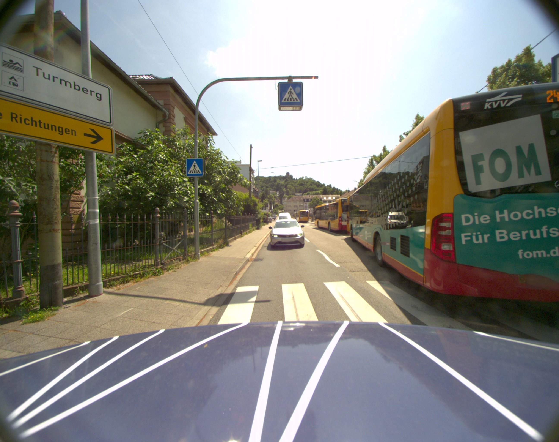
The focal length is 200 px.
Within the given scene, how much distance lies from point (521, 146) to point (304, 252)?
726 cm

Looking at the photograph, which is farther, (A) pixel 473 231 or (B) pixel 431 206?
(B) pixel 431 206

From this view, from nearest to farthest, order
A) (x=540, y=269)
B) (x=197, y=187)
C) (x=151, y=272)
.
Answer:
(x=540, y=269), (x=151, y=272), (x=197, y=187)

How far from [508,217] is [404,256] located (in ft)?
5.54

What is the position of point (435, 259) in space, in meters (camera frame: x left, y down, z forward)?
(-2.16, 0.51, 2.73)

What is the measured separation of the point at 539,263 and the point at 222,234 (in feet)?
31.6

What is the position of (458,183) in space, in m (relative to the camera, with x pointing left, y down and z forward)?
(-2.27, -0.50, 2.50)

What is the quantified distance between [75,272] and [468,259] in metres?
6.33

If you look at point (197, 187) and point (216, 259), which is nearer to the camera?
point (216, 259)

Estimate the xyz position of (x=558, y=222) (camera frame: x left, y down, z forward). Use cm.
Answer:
(-323, -1, 228)

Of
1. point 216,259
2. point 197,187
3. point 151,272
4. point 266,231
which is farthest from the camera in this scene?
point 266,231

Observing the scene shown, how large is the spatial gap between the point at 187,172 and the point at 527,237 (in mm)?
7558

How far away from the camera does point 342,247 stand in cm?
1015

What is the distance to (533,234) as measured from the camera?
7.67ft

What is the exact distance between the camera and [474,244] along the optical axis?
248cm

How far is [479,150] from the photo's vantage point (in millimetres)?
2449

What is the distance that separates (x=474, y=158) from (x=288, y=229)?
28.3 feet

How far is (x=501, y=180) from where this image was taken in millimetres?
2413

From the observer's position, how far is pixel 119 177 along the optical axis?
665 centimetres

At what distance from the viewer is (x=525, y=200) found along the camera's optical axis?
7.69 feet

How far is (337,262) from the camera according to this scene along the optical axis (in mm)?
6899

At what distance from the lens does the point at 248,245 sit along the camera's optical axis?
446 inches

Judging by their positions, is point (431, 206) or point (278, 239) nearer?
point (431, 206)
